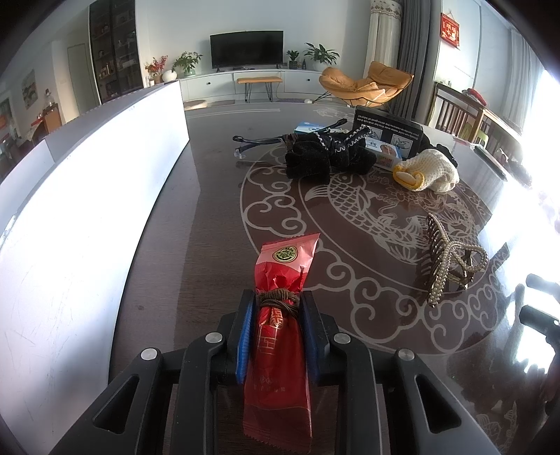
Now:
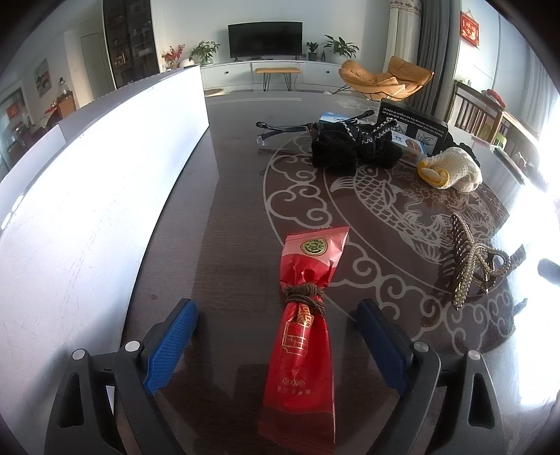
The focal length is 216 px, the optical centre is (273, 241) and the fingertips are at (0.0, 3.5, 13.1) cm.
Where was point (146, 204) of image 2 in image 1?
[131, 219]
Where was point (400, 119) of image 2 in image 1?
[375, 125]
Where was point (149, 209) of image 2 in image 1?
[134, 224]
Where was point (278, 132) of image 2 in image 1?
[254, 144]
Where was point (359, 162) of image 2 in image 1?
[334, 170]
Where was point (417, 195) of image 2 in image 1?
[392, 198]
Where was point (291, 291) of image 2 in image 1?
[265, 297]
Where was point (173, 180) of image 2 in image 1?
[156, 195]
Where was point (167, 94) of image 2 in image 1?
[148, 111]
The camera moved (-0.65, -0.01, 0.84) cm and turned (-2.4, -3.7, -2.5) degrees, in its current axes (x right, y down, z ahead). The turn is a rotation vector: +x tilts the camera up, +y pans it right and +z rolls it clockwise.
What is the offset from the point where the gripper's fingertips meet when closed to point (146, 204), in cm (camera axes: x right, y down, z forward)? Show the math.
Match in image 1: (131, 219)
Lens distortion: too large to triangulate
Depth by eye ≈ 13.7 cm
Right of the camera ≈ -9.4 cm
Down from the camera ≈ -2.7 cm
From the fingertips = (right, down, depth) - fingertips = (-9.4, -2.7, 13.7) - (0.0, 3.5, 13.1) = (-9.4, -6.2, 0.6) cm
Is that point where the fingertips would close? no
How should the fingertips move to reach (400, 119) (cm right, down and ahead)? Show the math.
Match in image 1: (375, 125)
Lens distortion: too large to triangulate
Depth by eye ≈ 21.1 cm
Right of the camera ≈ 16.5 cm
Down from the camera ≈ -15.9 cm
From the fingertips = (right, down, depth) - fingertips = (16.5, -15.9, 21.1) - (0.0, 3.5, 13.1) = (16.5, -19.4, 8.0) cm
Is that point where the fingertips would close? no
